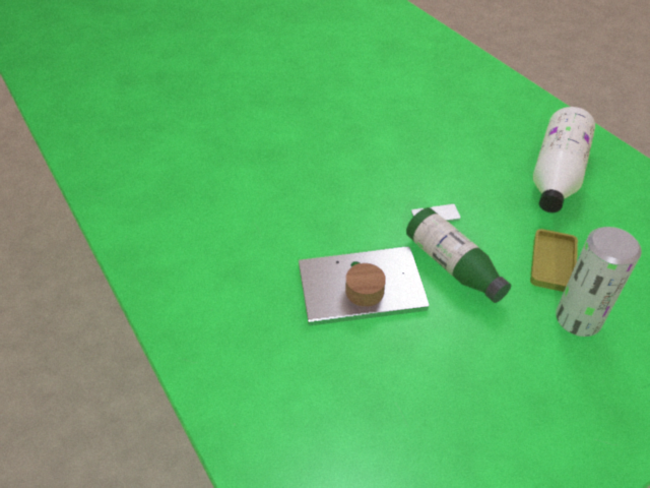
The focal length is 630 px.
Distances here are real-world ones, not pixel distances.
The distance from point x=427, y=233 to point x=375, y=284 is 10.3 centimetres.
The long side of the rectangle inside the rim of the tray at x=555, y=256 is 8.4 centimetres.
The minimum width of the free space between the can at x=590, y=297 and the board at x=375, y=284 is 14.9 centimetres.
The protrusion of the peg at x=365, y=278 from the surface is 2.4 centimetres.
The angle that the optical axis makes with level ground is 47 deg.
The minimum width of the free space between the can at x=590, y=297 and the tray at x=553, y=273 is 1.4 centimetres.
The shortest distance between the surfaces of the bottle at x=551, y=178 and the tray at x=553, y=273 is 2.7 centimetres.
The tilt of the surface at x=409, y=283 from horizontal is 0 deg.
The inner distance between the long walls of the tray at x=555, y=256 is 4.6 centimetres.
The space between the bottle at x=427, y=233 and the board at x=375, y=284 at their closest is 0.9 centimetres.
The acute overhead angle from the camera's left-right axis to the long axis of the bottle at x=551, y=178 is 67 deg.
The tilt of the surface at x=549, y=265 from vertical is 90 deg.
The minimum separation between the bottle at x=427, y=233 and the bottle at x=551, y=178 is 12.3 centimetres.
